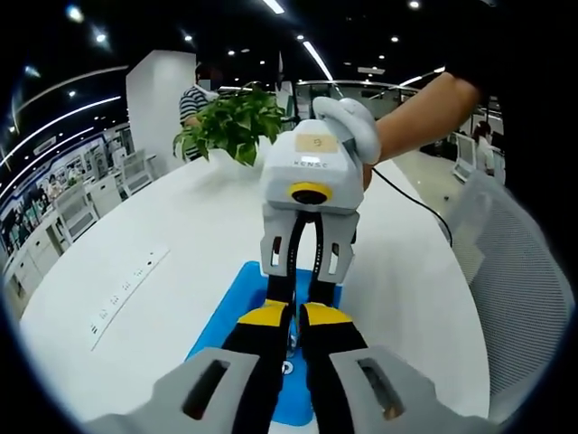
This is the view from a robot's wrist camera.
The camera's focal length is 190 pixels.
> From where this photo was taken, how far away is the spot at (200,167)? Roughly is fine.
Approximately 91 centimetres
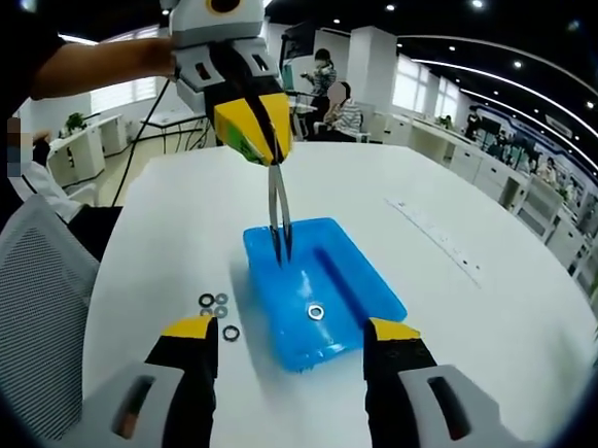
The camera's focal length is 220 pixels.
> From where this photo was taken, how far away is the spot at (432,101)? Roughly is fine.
Approximately 434 centimetres
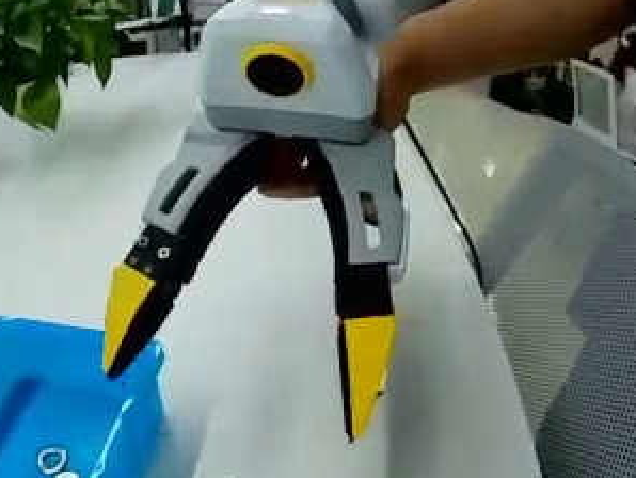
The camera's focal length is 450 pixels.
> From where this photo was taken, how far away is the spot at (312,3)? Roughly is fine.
Approximately 16 centimetres
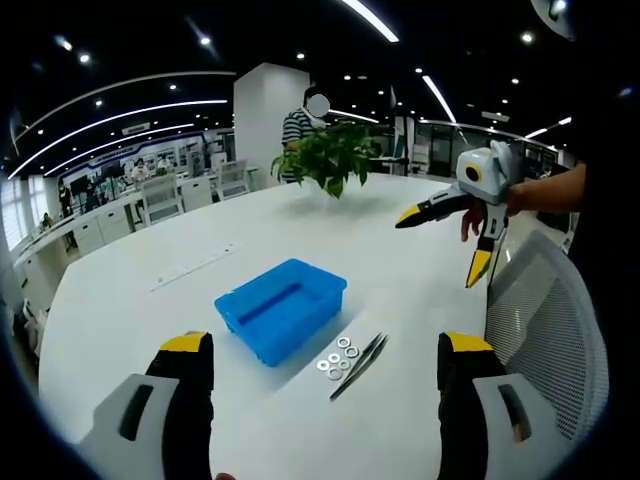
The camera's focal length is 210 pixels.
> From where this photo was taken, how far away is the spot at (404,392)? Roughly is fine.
Approximately 19 centimetres
